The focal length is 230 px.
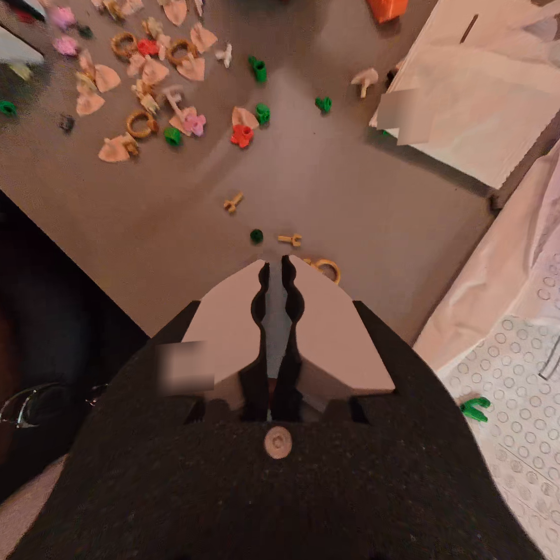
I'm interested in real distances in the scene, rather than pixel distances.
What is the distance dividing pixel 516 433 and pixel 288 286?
0.151 meters

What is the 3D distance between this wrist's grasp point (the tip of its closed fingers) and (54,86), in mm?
199

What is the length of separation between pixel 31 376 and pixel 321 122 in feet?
0.975

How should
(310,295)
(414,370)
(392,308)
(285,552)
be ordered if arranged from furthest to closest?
(392,308)
(310,295)
(414,370)
(285,552)

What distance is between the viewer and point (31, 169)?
15.7cm

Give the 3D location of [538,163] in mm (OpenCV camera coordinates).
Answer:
(162, -73, 147)

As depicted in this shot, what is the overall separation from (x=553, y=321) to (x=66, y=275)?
390mm

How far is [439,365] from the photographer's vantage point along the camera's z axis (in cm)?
12.9

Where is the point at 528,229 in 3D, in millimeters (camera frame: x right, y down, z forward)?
(148, -30, 140)

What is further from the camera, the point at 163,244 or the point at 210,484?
the point at 163,244

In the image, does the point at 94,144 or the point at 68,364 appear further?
the point at 68,364

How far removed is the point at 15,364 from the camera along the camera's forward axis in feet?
0.604

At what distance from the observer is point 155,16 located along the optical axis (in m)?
0.167

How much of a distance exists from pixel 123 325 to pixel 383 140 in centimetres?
30.3

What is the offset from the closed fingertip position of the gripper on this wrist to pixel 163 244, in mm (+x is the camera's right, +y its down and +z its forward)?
(-73, -13, 7)

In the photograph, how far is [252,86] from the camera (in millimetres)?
161

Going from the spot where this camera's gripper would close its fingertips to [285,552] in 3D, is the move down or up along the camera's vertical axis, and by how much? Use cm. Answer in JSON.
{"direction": "down", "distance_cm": 5.3}

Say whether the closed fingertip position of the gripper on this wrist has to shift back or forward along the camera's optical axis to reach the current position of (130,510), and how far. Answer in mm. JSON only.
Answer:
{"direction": "back", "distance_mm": 103}

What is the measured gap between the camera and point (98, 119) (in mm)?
160

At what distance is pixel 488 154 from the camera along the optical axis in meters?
0.140

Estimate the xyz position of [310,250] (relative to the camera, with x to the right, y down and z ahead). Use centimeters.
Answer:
(1.9, -1.8, 14.8)

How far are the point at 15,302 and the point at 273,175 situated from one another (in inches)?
9.46

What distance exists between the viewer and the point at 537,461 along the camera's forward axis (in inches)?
5.06

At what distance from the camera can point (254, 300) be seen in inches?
3.72

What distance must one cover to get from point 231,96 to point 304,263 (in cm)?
13.1

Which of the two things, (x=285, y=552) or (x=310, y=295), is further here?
(x=310, y=295)

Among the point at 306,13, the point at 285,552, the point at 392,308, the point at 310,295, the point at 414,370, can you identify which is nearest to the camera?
the point at 285,552
